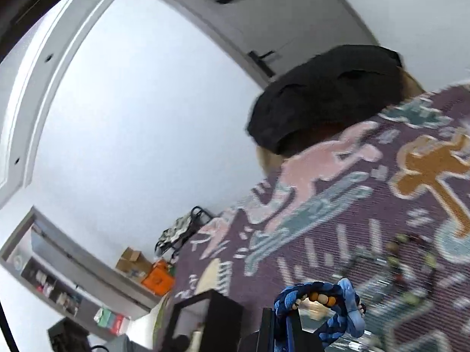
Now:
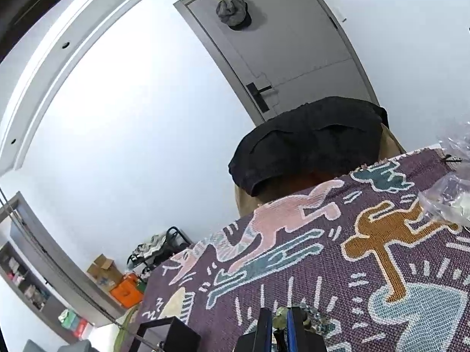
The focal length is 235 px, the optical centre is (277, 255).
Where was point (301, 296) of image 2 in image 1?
[356, 243]
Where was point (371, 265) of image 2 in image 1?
[428, 200]
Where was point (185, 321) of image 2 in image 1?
[224, 293]
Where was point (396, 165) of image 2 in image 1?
[425, 101]
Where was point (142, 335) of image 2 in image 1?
[177, 317]
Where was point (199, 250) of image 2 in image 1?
[228, 217]
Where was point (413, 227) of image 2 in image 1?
[462, 158]
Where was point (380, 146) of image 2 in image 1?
[401, 87]
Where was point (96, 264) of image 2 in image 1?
[124, 258]
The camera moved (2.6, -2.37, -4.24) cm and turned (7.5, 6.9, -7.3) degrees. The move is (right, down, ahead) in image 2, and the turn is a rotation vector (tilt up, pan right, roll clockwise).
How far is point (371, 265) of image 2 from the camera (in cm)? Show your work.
Same point in image 1: (428, 200)
Lens distortion: too large to triangulate
Depth ≈ 28.4 cm
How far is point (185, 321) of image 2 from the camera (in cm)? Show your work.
Same point in image 1: (224, 293)
Lens distortion: too large to triangulate
Depth ≈ 39.0 cm
